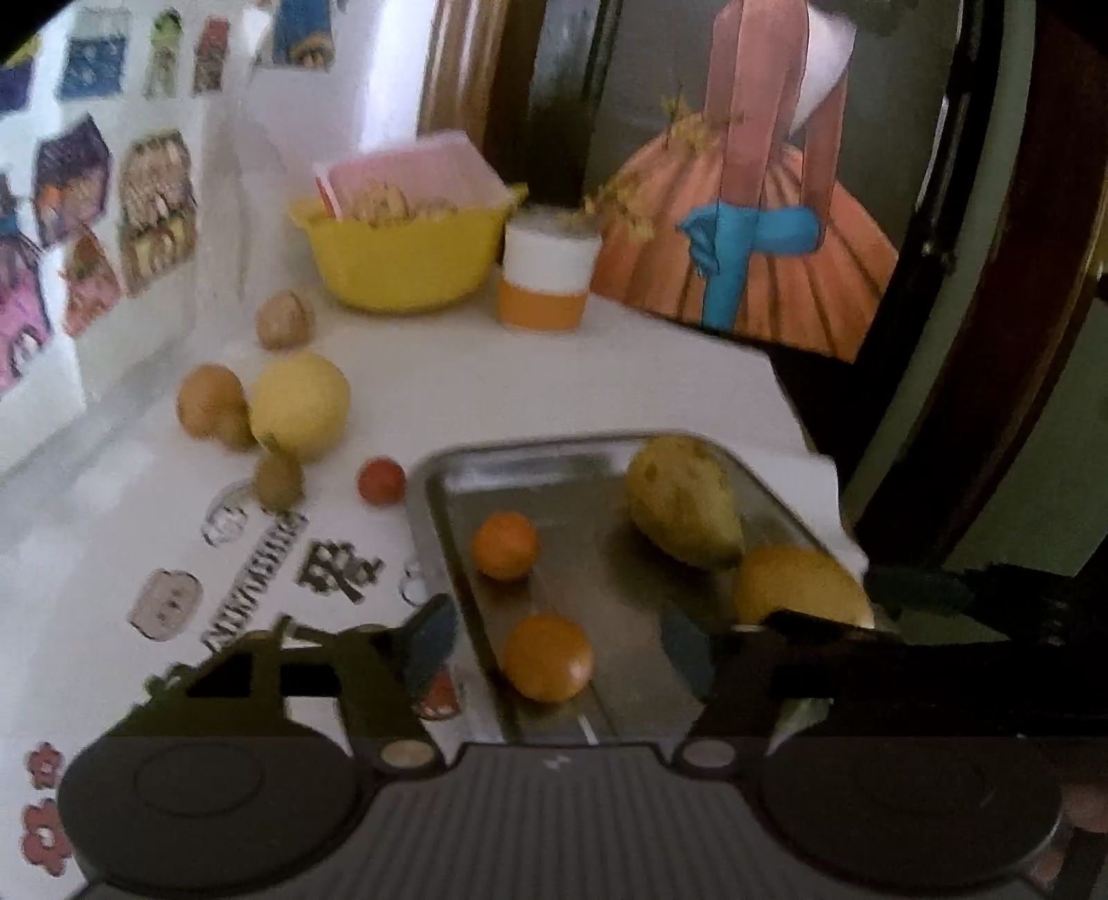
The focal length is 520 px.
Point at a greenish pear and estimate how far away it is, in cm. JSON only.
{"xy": [681, 502], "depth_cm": 22.8}
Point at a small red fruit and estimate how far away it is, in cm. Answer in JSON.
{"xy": [381, 480], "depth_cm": 24.2}
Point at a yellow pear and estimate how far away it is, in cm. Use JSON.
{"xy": [796, 586], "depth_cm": 18.4}
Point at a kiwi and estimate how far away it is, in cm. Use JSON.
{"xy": [278, 478], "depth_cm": 22.2}
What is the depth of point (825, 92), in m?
0.555
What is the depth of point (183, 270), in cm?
26.5
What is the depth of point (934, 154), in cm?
59.4
